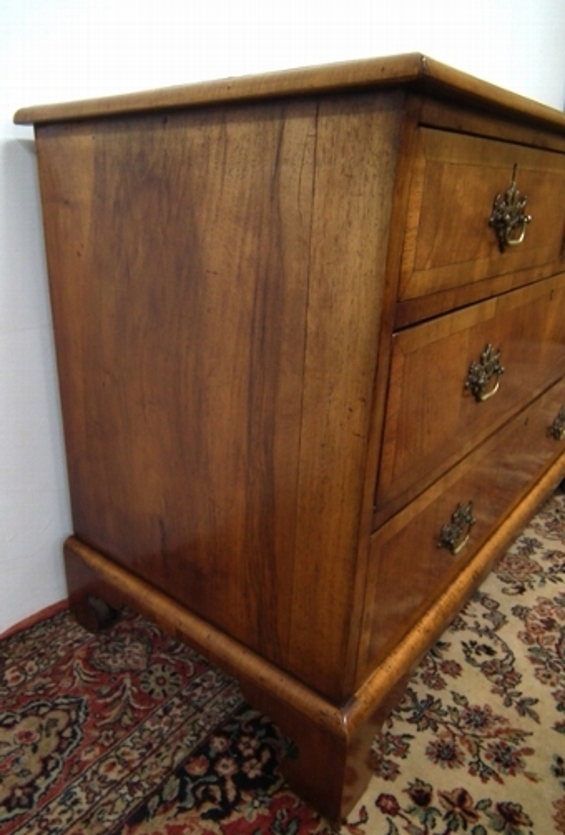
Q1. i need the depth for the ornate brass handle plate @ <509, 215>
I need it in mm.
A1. Looks like 774 mm.

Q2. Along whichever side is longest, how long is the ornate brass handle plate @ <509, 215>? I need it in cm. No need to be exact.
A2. It measures roughly 8 cm.

